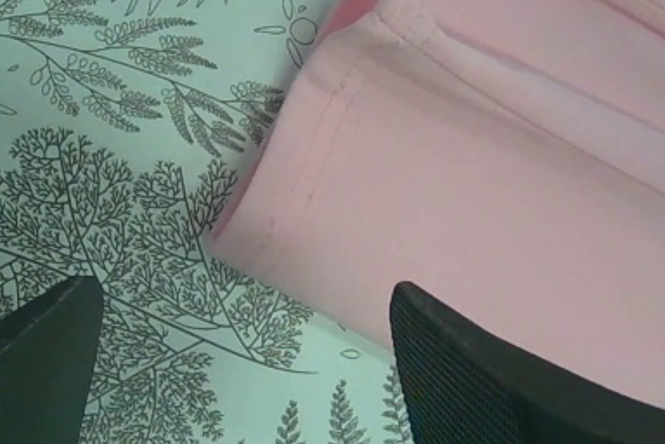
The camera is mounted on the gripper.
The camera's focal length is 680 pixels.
### From the fingertips, how far forward (along the gripper axis) is the pink cloth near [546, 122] (inches)? Roughly is fine.
3 in

### hand lined up w/ the pink cloth to within 2 in?
No

